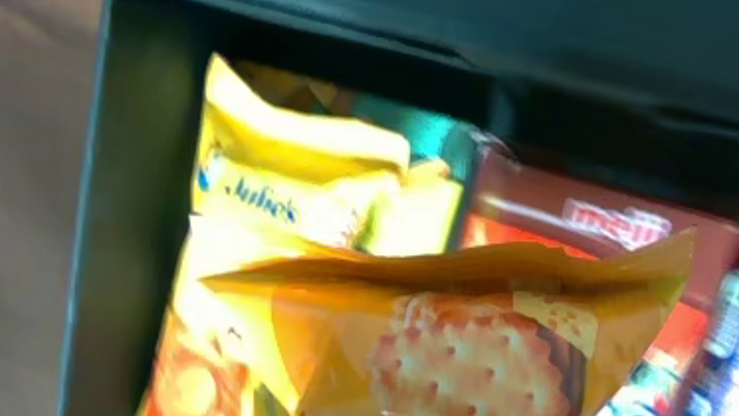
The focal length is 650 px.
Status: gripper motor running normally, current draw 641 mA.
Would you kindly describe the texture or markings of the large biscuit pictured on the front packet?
The pictured biscuit has a scalloped edge and small holes dotted across its surface.
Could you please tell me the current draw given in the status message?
The current draw given is 641 mA.
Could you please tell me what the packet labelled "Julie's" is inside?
The packet labelled "Julie's" is inside a dark box-like container.
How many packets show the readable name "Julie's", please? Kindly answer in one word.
One
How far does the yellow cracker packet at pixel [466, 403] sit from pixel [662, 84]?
7.7 cm
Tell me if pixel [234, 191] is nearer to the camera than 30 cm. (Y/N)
Y
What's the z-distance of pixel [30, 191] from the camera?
25.3 cm
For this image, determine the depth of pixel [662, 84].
11.7 cm
